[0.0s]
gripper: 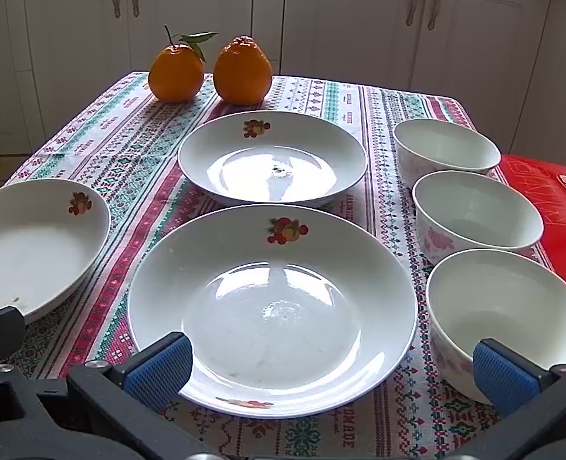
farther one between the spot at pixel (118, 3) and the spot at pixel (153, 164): spot at pixel (118, 3)
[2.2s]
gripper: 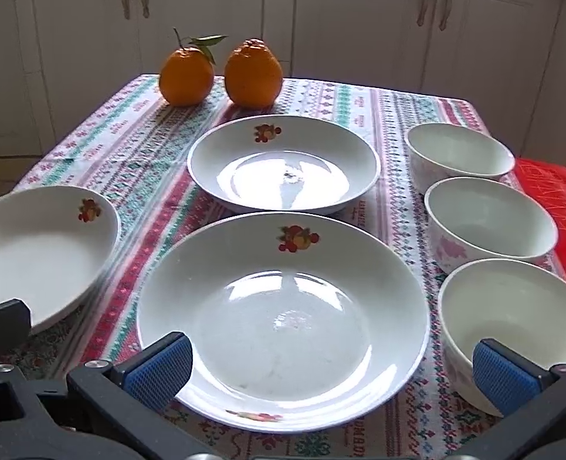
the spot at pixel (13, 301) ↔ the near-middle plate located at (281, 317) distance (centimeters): 17.6
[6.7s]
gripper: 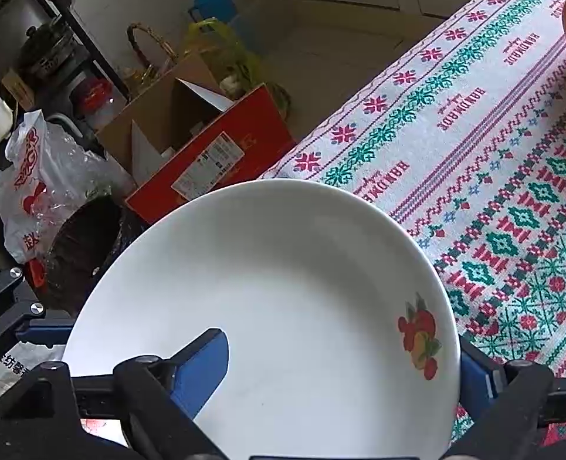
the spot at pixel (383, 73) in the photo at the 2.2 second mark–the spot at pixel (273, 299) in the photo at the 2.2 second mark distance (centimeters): 102.9
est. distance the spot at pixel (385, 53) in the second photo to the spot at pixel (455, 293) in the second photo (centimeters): 103.3
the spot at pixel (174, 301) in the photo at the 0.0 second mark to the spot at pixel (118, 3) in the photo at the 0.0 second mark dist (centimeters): 112.8
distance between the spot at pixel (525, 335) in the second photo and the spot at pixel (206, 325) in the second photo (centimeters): 21.4
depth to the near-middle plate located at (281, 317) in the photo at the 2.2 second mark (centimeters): 28.7
